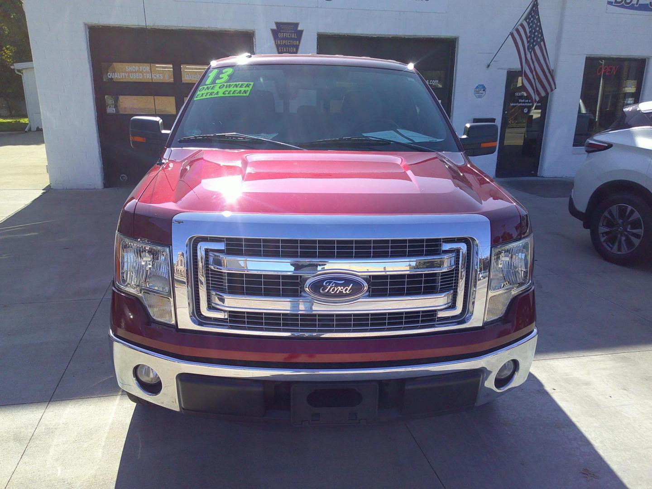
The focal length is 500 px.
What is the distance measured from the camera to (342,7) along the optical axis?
366 inches

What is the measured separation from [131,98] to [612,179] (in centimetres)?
797

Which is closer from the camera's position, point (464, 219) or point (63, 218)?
point (464, 219)

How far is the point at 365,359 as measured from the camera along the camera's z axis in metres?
2.08

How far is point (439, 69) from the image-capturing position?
1023cm

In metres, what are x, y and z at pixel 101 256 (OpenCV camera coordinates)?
(-2.54, 0.14, 5.68)

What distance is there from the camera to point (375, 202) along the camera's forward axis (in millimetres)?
2113

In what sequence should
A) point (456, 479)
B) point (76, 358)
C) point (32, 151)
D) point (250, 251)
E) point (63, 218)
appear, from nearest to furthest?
point (250, 251) → point (456, 479) → point (76, 358) → point (63, 218) → point (32, 151)

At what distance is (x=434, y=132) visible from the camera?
3.40 metres

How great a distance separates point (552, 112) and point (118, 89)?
877cm

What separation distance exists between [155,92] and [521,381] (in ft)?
28.9

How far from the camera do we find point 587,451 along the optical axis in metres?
2.69

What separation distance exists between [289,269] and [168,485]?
1278mm

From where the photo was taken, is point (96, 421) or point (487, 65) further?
point (487, 65)

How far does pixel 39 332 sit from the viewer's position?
3900 millimetres

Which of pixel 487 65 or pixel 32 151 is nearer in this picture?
pixel 487 65

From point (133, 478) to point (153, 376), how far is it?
0.65 meters

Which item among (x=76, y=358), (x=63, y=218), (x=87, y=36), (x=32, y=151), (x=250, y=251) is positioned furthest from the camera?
(x=32, y=151)

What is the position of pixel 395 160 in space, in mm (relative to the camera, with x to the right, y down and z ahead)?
(384, -461, 2775)

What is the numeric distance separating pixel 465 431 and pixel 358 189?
5.20ft

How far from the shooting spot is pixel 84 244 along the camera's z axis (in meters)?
6.12

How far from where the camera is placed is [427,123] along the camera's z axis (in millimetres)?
3486

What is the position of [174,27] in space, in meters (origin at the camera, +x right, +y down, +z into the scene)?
(-2.69, -3.85, 8.94)
